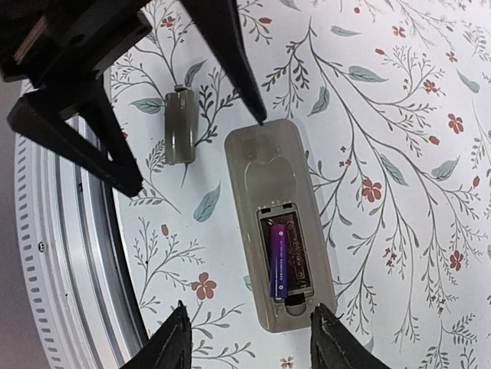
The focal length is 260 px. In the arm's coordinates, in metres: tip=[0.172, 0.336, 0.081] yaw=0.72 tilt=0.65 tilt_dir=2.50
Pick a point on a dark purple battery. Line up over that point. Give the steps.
Dark purple battery: at (278, 259)
Going straight down, the gripper lands at: (264, 289)
Offset right in the picture: about 0.009 m
Offset up in the picture: about 0.019 m
Picture right, in the arm's axes = (cos(yaw), sin(yaw)) = (cos(0.72), sin(0.72)) = (0.752, 0.659)
Picture up, in the arm's axes = (-sin(yaw), cos(yaw)) = (-0.659, 0.752)
Move = offset right * picture right + offset up * picture up = 0.009 * (0.752, 0.659) + 0.019 * (-0.659, 0.752) = (-0.006, 0.020) m
Goal = tip + move = (0.172, 0.336) + (-0.006, 0.020) = (0.166, 0.356) m
Distance to move = sqrt((-0.006)^2 + 0.020^2) = 0.021 m
Lined up before moving (within 0.02 m)? 0.021 >= 0.02, so no
